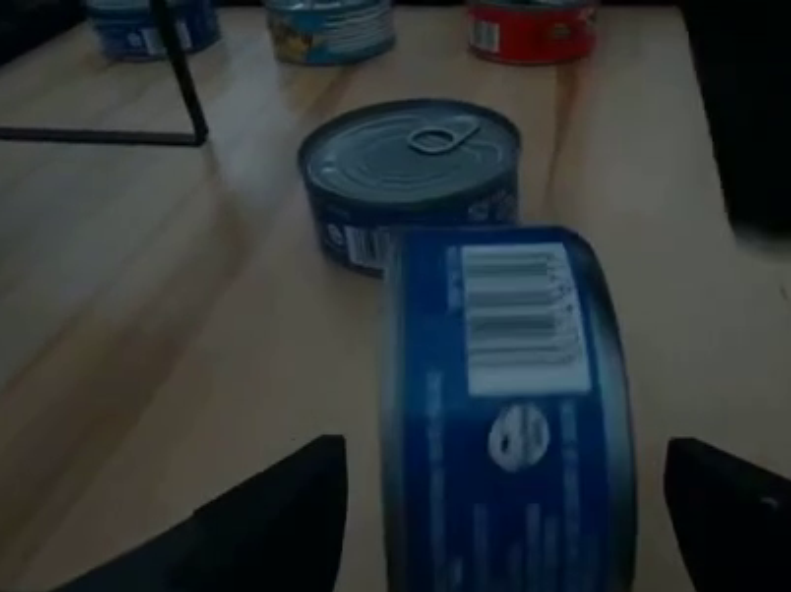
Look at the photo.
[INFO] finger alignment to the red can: 1.1 inches right, 4.2 inches up
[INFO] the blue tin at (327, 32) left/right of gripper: left
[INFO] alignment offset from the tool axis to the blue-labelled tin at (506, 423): 0.1 inches left, 0.8 inches up
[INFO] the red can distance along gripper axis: 12.3 inches
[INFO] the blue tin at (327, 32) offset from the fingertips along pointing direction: 13.0 inches
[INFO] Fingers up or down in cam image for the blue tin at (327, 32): up
